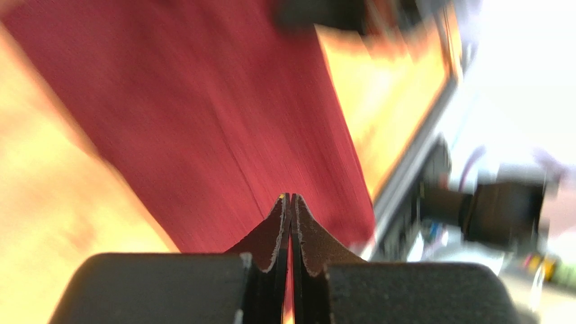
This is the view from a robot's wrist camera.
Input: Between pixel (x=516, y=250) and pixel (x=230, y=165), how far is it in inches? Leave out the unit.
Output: 12.0
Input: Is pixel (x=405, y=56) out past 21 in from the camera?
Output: no
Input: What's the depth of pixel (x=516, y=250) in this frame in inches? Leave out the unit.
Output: 11.9
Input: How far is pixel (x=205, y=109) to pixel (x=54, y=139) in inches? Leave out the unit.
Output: 3.3
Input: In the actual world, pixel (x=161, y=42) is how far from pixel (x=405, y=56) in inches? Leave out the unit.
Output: 11.4
